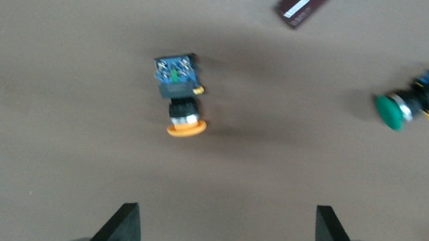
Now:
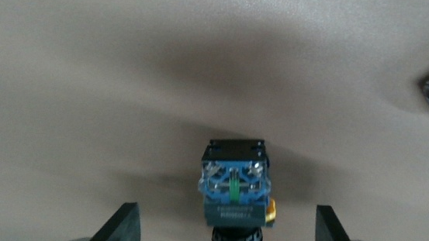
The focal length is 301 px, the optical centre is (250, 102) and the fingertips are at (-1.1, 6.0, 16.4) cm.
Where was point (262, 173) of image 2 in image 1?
[188, 64]
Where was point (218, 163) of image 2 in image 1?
[162, 61]
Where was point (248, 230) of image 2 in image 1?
[186, 99]
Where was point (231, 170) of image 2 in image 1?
[170, 64]
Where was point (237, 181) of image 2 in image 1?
[175, 70]
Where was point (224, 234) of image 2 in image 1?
[173, 103]
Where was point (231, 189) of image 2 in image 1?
[172, 75]
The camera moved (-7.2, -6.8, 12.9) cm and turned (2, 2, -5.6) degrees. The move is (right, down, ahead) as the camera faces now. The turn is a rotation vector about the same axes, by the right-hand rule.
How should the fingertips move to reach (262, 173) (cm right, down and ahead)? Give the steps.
Same point in image 1: (188, 64)
Lens distortion: small
Without the rotation = (188, 64) rotated by (-2, -2, 5.6) degrees = (181, 68)
Parallax in y = 68 - 173 = -105 px
Pixels from centre = 68 - 102 = -34 px
Depth = (focal length * move down - pixels from centre * move ahead) / parallax = (301 * (-6.8) - (-34) * 12.9) / (-105) = (-2046.8 - (-438.6)) / (-105) = -1608.2 / (-105) = 15.3 cm
Right of the camera = (x - centre x) * depth / focal length = (262 - 250) * 15.3 / 301 = 0.6 cm
Down from the camera = (y - centre y) * depth / focal length = (173 - 102) * 15.3 / 301 = 3.6 cm
Offset = (right, down, depth) - fingertips = (0.6, 3.6, 15.3) - (-1.1, 6.0, 16.4) = (1.7, -2.4, -1.1) cm
If I closed now, would that point be between the fingertips? no
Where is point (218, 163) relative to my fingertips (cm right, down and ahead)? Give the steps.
Same point in image 1: (162, 61)
Lens distortion: small
Without the rotation = (162, 61) rotated by (-2, -2, 5.6) degrees = (155, 62)
Parallax in y = 62 - 163 = -101 px
Pixels from centre = 62 - 102 = -40 px
Depth = (focal length * move down - pixels from centre * move ahead) / parallax = (301 * (-6.8) - (-40) * 12.9) / (-101) = (-2046.8 - (-516)) / (-101) = -1530.8 / (-101) = 15.2 cm
Right of the camera = (x - centre x) * depth / focal length = (218 - 250) * 15.2 / 301 = -1.6 cm
Down from the camera = (y - centre y) * depth / focal length = (163 - 102) * 15.2 / 301 = 3.1 cm
Offset = (right, down, depth) - fingertips = (-1.6, 3.1, 15.2) - (-1.1, 6.0, 16.4) = (-0.5, -2.9, -1.2) cm
If I closed now, would that point be between the fingertips? no
